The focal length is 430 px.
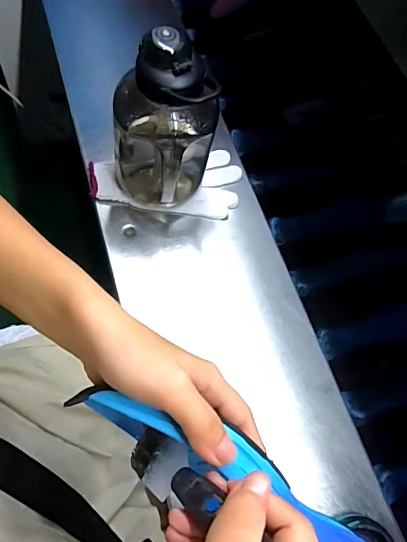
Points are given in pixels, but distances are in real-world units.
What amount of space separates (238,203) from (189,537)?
0.494 m

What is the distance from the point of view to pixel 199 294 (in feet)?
1.905

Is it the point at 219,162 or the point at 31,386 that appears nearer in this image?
the point at 31,386

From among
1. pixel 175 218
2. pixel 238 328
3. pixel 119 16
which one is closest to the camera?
pixel 238 328

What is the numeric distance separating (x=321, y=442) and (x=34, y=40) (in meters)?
1.134

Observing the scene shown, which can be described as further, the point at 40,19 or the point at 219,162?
the point at 40,19

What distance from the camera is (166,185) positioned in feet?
1.886

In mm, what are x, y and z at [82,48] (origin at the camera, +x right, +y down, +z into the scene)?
(-216, -399, 770)

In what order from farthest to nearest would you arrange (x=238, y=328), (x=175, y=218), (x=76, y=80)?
(x=76, y=80), (x=175, y=218), (x=238, y=328)

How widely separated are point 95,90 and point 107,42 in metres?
0.128

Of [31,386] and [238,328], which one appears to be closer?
[31,386]

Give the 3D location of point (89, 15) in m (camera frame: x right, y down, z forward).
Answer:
(-0.215, -0.481, 0.811)

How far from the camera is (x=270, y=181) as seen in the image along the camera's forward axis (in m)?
0.739

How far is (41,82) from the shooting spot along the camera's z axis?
3.836ft

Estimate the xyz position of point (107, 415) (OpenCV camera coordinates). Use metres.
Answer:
(-0.064, 0.097, 0.289)

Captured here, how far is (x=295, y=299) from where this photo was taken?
0.594m

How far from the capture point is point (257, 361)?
0.544 meters

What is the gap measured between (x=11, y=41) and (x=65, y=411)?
41.45 inches

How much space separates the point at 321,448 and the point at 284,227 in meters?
0.343

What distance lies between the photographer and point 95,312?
0.816 feet

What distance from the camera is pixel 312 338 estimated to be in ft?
1.870

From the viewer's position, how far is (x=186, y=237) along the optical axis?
0.614m

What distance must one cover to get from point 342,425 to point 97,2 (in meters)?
0.844
